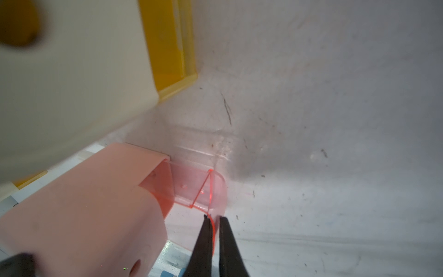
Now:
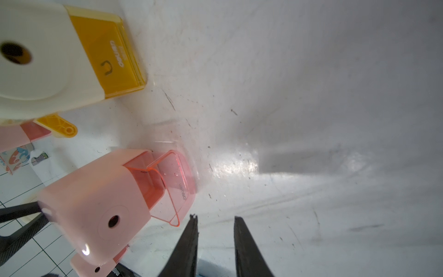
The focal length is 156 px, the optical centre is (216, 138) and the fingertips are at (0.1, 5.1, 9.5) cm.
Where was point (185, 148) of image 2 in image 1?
[227, 167]
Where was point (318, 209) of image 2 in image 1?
[366, 255]
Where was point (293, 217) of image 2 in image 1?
[331, 254]
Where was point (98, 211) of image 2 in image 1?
[119, 265]
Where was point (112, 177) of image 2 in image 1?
[134, 210]
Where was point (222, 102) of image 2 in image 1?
[314, 138]
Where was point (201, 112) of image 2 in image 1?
[273, 139]
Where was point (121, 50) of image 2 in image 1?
[178, 17]
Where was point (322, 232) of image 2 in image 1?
[355, 270]
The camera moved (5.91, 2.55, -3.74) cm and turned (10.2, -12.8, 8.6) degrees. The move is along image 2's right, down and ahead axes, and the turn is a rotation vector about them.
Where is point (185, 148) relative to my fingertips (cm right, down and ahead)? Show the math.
Same point in image 1: (227, 167)
Lens distortion: small
Without the rotation = (227, 167) rotated by (-10.2, 12.8, -8.6) degrees = (272, 194)
Disparity in x = 272 − 185 = 87 px
Pixels from centre = 272 − 216 = 56 px
Depth = (focal length × move right − pixels from centre × move ahead) / disparity = (156 × 5.91 − 56 × (-3.74)) / 87 = (921.96 − (-209.44)) / 87 = 1131.4 / 87 = 13.0 cm
Right of the camera ≈ -2.5 cm
Down from the camera ≈ 0.7 cm
Offset = (right, down, depth) − fingertips = (-2.5, 0.7, 13.0) − (0.1, 5.1, 9.5) = (-2.6, -4.4, 3.5) cm
If I closed now, would that point be between the fingertips? no
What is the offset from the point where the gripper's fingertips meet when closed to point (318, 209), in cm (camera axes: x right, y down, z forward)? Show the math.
Same point in image 1: (366, 255)
Lens distortion: small
Without the rotation = (366, 255) rotated by (-10.2, 12.8, -8.6) degrees = (533, 322)
Disparity in x = 533 − 318 = 215 px
Pixels from centre = 533 − 216 = 317 px
Depth = (focal length × move right − pixels from centre × move ahead) / disparity = (156 × 5.91 − 317 × (-3.74)) / 215 = (921.96 − (-1185.58)) / 215 = 2107.54 / 215 = 9.8 cm
Right of the camera ≈ 6.5 cm
Down from the camera ≈ 4.2 cm
Offset = (right, down, depth) − fingertips = (6.5, 4.2, 9.8) − (0.1, 5.1, 9.5) = (6.4, -0.9, 0.3) cm
If I closed now, would that point be between the fingertips? no
